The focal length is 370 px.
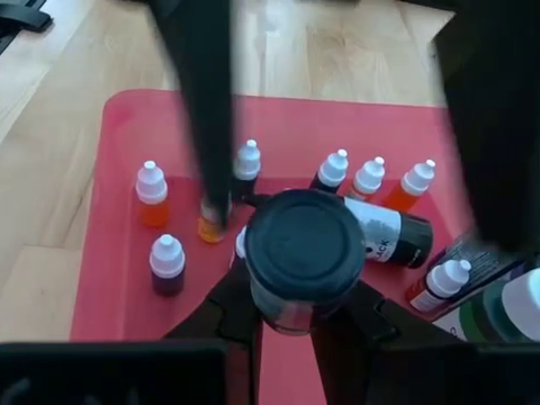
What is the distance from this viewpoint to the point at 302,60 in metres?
0.389

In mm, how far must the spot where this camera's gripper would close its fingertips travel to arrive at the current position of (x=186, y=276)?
117

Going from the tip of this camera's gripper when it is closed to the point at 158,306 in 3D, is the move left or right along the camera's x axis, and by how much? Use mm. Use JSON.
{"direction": "left", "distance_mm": 66}

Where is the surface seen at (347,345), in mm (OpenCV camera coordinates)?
(14, 27, 69)

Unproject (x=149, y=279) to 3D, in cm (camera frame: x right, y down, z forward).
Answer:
(-7.0, 4.4, 20.4)

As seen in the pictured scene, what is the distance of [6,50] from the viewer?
301 millimetres

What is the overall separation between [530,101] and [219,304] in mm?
70

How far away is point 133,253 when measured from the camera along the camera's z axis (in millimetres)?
212

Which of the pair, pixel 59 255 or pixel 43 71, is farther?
pixel 43 71

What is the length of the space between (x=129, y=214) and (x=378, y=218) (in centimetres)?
15.2

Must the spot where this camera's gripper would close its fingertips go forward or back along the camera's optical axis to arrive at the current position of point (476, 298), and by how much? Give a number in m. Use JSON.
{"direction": "forward", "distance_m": 0.053}

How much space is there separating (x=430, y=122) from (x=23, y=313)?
0.276 meters

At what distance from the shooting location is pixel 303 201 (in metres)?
0.066

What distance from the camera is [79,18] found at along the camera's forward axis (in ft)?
1.161

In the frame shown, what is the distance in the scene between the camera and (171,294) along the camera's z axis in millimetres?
196

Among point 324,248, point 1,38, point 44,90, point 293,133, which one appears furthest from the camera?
point 1,38

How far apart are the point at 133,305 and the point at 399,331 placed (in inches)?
6.62

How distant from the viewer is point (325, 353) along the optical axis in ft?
0.269

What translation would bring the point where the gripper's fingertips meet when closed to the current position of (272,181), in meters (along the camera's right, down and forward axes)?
(-0.002, -0.034, 0.157)

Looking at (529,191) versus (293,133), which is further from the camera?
(293,133)

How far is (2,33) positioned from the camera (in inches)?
12.19

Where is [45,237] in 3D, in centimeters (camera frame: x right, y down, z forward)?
(-13.5, 2.1, 20.9)

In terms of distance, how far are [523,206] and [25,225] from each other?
0.242m

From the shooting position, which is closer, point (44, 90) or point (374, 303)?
point (374, 303)

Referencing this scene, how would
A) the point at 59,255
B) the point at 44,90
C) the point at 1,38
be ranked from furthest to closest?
1. the point at 1,38
2. the point at 44,90
3. the point at 59,255

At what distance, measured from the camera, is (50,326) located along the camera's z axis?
0.594 feet

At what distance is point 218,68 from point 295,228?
3.1 centimetres
